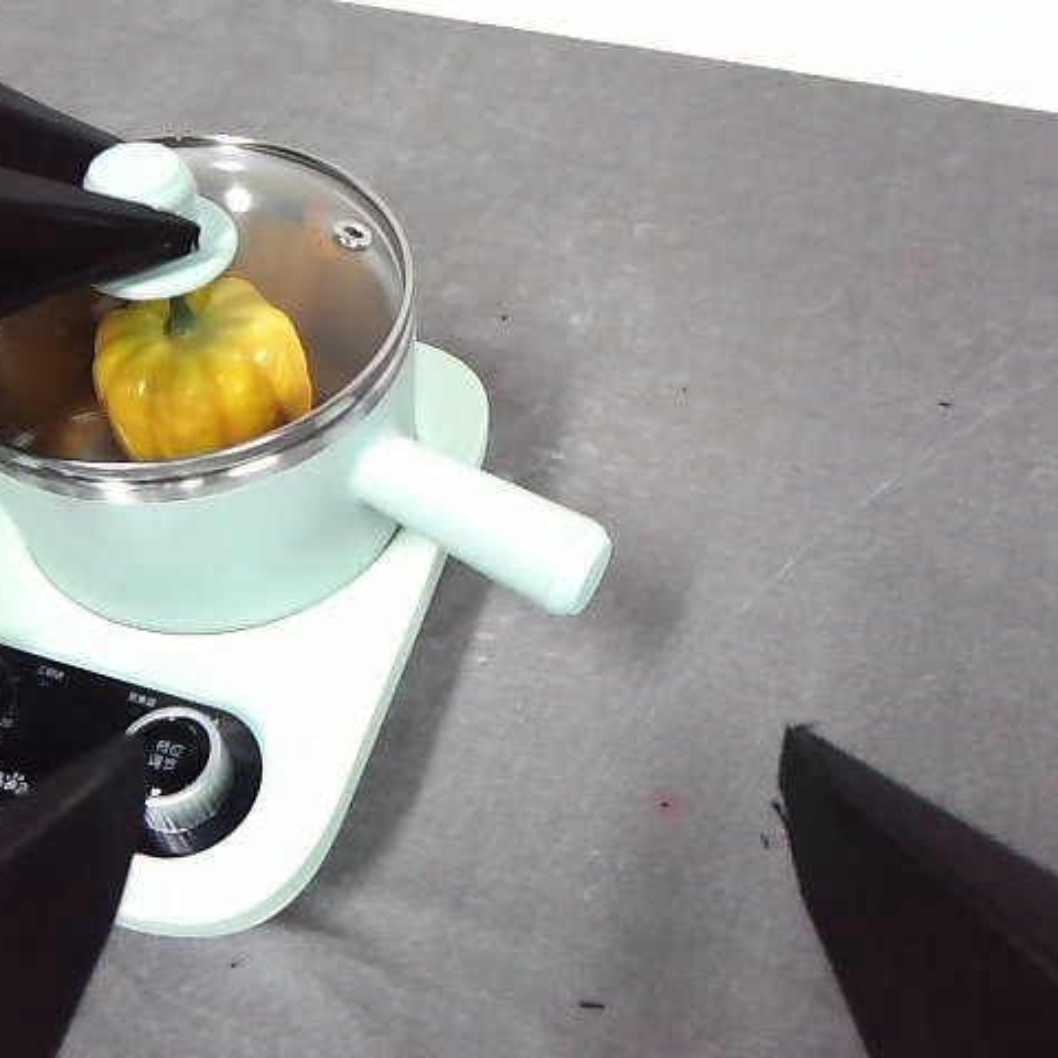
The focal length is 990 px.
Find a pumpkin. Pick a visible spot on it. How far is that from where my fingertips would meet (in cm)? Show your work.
Where the fingertips would meet: pixel (468, 764), depth ≈ 12.3 cm
Pumpkin: pixel (197, 366), depth ≈ 36.2 cm
Ahead = object depth − fingertip depth = 36.2 − 12.3 = 23.9 cm
Right of the fingertips ≈ -9.7 cm
Down from the fingertips ≈ -8.7 cm
Total distance = √(ahead² + right² + down²) = √(23.9² + (-9.7)² + (-8.7)²) = 27.2 cm
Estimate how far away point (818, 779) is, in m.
0.11
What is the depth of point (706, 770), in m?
0.38
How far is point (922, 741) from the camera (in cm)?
39.0
